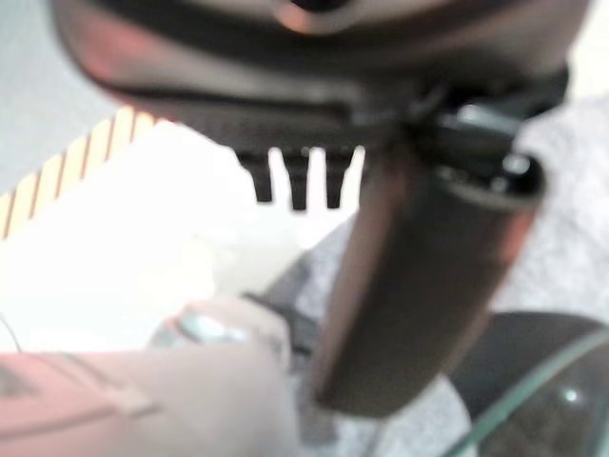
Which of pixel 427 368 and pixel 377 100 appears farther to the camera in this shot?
pixel 427 368

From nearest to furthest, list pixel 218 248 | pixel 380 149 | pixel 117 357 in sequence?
pixel 380 149 < pixel 117 357 < pixel 218 248

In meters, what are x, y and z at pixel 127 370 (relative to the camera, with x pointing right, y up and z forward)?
(-0.062, -0.043, 0.095)

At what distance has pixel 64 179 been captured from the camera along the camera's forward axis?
0.544 meters

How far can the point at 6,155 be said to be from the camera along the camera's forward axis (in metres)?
0.541

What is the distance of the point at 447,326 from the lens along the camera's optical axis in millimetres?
69

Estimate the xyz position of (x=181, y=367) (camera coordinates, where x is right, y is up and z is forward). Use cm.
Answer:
(-5.2, -4.8, 11.1)

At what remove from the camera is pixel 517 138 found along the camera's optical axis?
0.170 feet

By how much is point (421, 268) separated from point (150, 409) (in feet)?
0.289

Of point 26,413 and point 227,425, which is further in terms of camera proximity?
point 227,425

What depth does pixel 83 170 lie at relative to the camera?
1.799 ft

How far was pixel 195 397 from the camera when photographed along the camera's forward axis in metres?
0.102

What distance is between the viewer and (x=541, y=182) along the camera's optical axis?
5.4 cm

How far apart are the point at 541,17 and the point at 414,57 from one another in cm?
1.7

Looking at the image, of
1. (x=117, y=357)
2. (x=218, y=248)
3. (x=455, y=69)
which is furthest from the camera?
(x=218, y=248)

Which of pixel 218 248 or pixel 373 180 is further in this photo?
pixel 218 248

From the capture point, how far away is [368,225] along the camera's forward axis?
6.8 centimetres

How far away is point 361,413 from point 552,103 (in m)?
0.106

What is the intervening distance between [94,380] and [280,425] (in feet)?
0.260

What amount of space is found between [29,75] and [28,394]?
80.1 cm

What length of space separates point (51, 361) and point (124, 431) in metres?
0.033

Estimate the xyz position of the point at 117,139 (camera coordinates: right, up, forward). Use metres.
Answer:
(-0.387, 0.194, 0.558)

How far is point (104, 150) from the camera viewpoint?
1.821 ft
